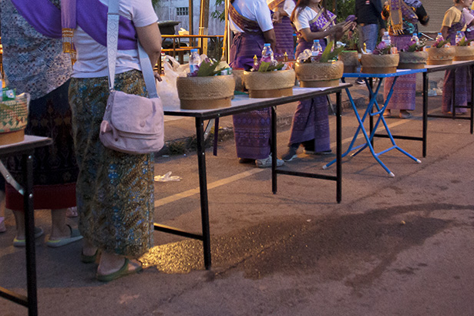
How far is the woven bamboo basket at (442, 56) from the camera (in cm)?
777.0
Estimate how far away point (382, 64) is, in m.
5.945
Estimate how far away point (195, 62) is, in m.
4.004
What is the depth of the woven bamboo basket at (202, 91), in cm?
382.8
